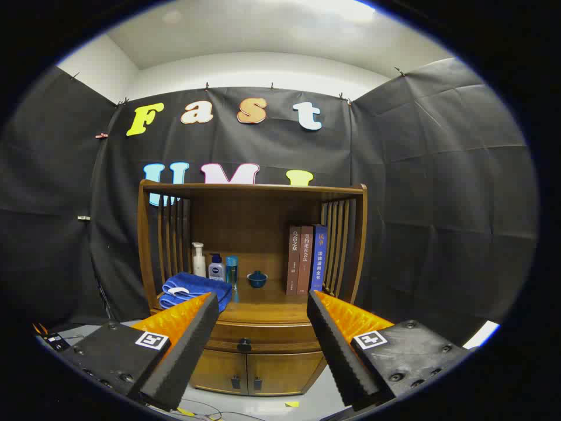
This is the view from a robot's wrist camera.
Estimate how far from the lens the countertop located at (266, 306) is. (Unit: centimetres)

50.3 cm

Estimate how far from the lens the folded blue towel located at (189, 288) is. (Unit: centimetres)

45.6 cm

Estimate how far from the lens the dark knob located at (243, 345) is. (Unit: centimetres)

35.7 cm

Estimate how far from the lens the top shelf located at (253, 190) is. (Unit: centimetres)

45.1 cm

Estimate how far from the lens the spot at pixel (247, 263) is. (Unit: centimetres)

74.6 cm

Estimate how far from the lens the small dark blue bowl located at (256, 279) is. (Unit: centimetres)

63.6 cm

